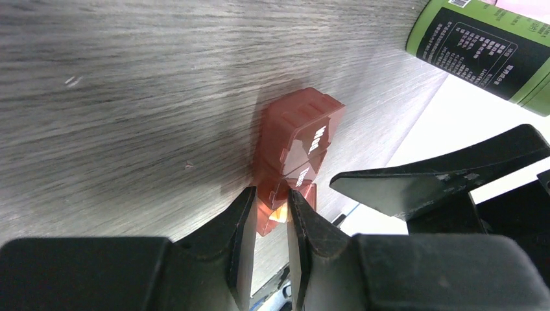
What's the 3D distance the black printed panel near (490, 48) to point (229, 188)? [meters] approximately 0.193 meters
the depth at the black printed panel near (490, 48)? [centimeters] approximately 18.5 centimeters
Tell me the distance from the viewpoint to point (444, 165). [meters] approximately 0.172 meters
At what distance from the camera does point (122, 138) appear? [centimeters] approximately 8.0 centimeters
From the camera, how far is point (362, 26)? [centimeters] approximately 14.9 centimeters
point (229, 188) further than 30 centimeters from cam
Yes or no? no
